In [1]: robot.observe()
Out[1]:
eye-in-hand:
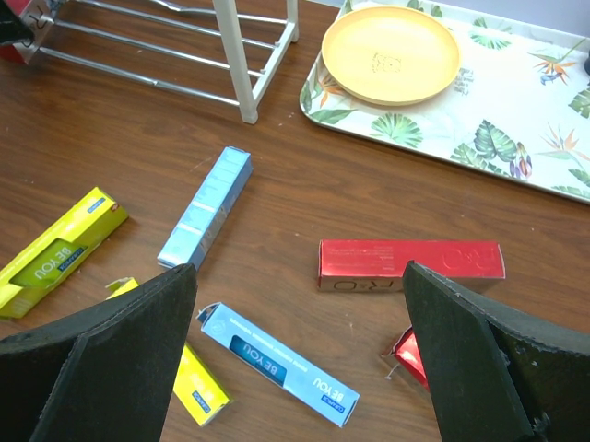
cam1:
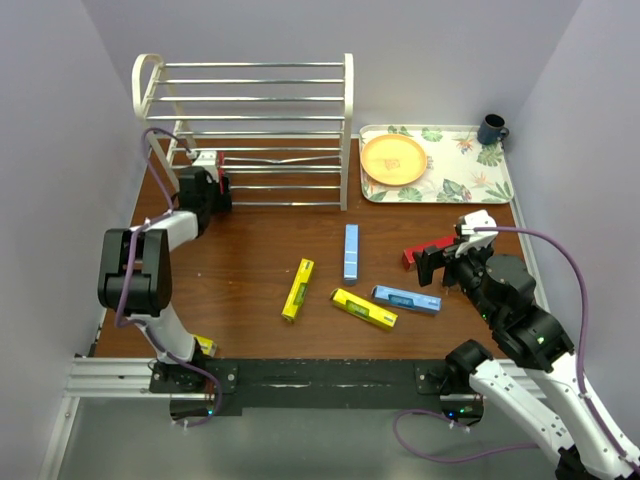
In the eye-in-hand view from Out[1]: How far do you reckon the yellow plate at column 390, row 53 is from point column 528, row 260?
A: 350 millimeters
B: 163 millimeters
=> A
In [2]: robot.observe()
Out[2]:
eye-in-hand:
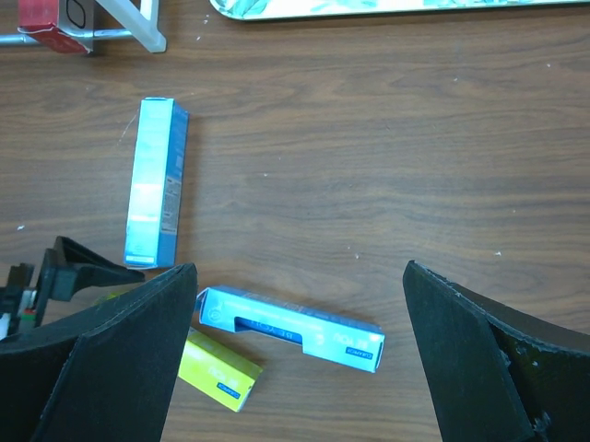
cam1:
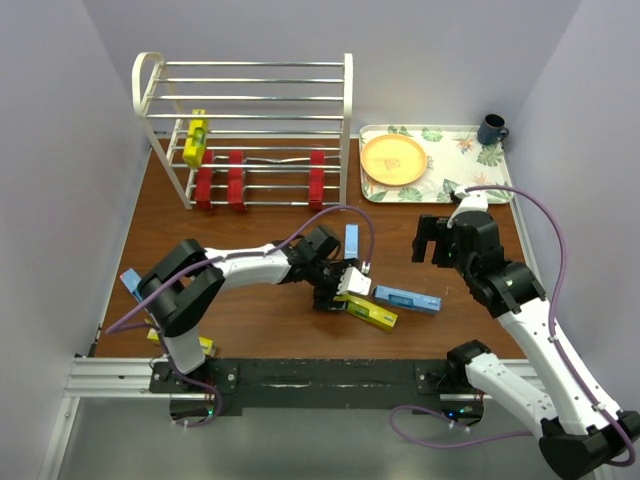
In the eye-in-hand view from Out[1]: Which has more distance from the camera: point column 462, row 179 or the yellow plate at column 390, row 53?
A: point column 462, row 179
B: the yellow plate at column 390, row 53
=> B
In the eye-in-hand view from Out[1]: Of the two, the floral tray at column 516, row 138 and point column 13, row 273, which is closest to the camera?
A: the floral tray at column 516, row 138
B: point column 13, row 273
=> B
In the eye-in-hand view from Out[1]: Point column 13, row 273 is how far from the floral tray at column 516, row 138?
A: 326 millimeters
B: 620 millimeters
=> B
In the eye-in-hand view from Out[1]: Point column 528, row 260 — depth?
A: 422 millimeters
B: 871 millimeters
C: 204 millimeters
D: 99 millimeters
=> A
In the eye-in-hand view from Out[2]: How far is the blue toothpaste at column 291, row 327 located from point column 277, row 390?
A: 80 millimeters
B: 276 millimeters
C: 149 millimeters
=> A
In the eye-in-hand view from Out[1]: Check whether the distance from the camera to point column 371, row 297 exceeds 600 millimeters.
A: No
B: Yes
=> A
